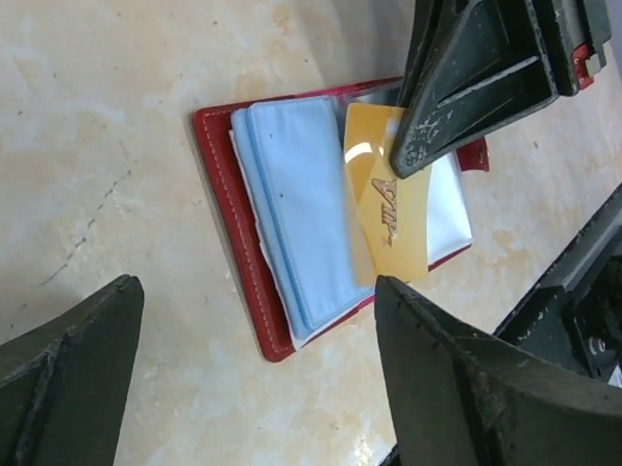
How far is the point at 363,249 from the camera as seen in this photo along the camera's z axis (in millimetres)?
248

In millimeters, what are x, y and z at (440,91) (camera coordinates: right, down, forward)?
(59, -65, 244)

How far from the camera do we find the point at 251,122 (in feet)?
0.668

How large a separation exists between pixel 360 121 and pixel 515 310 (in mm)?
196

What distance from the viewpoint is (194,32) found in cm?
20.4

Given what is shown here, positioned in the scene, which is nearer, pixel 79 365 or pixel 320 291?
pixel 79 365

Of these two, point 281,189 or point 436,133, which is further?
point 436,133

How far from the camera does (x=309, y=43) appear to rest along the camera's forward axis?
0.829 ft

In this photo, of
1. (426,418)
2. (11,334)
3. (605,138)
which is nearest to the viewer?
(426,418)

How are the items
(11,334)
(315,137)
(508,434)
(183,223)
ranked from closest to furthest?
1. (508,434)
2. (11,334)
3. (183,223)
4. (315,137)

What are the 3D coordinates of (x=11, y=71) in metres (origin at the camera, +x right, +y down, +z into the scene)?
(-0.094, -0.051, 0.152)

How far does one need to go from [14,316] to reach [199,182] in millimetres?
81

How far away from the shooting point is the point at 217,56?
21.1 cm

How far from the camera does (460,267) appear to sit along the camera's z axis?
12.53 inches

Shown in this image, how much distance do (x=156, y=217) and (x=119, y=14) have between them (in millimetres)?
76

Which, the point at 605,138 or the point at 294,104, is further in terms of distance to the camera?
the point at 605,138

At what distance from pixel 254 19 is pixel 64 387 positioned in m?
0.189

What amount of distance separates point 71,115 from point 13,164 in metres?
0.026

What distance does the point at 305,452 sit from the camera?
0.703 feet

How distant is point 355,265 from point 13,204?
146mm

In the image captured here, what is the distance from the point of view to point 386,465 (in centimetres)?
24.8

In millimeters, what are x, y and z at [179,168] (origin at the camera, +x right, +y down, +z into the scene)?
(-50, -24, 190)

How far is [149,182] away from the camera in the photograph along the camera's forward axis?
0.181 m
